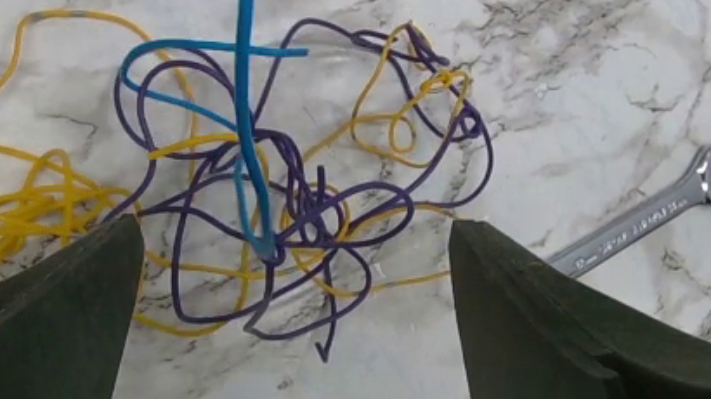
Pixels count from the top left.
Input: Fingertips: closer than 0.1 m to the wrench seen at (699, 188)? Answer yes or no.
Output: no
